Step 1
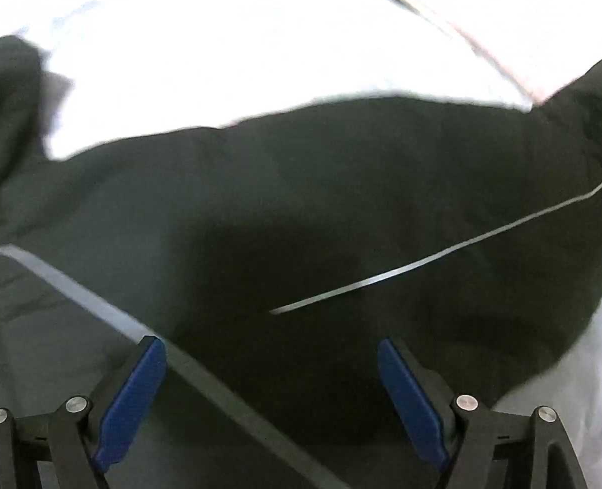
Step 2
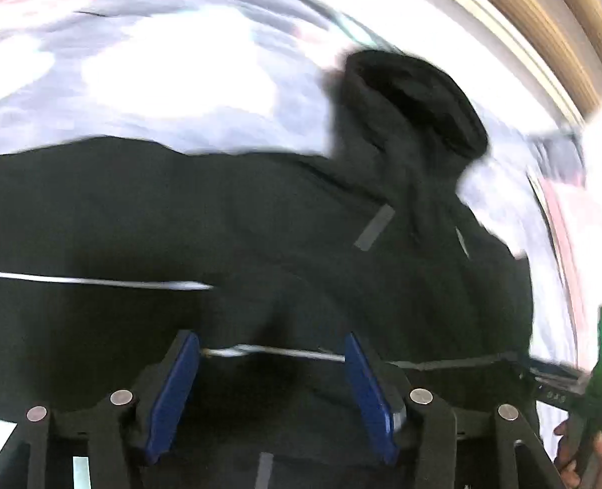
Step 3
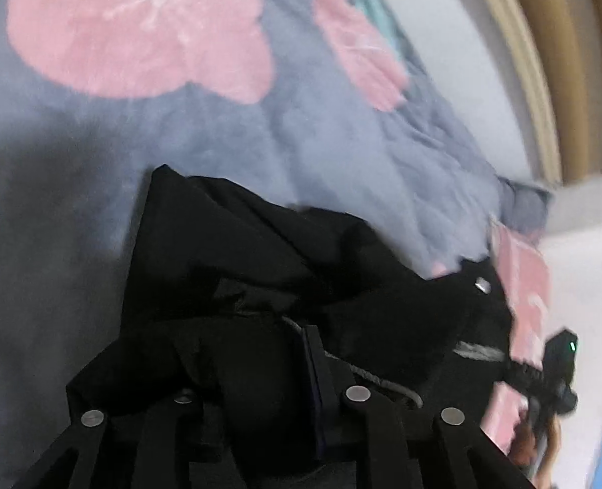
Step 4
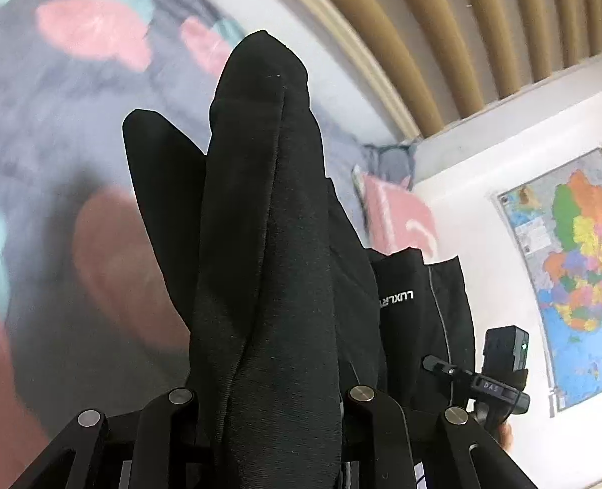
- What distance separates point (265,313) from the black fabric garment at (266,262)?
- About 0.6 in, straight-line.
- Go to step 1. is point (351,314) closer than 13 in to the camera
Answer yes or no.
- yes
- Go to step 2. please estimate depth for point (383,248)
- About 11.8 in.
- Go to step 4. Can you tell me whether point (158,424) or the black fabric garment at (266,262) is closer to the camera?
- Point (158,424) is closer to the camera.
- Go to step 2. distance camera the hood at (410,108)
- Depth: 16.8 in.
